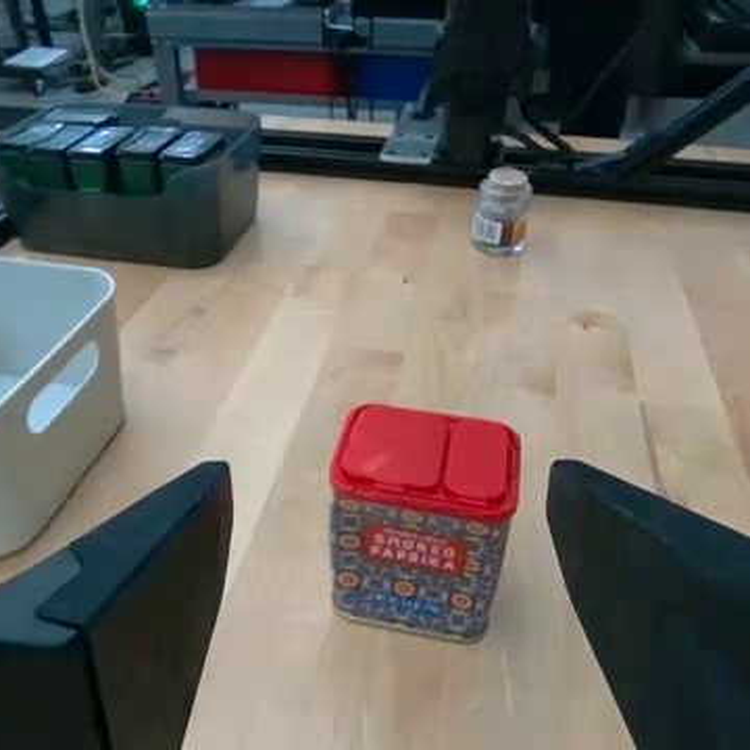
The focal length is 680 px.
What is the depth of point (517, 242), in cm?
53.3
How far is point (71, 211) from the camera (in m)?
0.514
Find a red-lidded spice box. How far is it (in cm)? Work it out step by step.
Pixel: (426, 467)
Endpoints: (333, 509), (508, 535)
Apparent size = sqrt((508 - 333)^2 + (535 - 509)^2) = 177 px
Real size: about 6.1 cm
Distance from the camera = focal length * real size / apparent size = 680 * 6.1 / 177 = 23.4 cm
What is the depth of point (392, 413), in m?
0.257
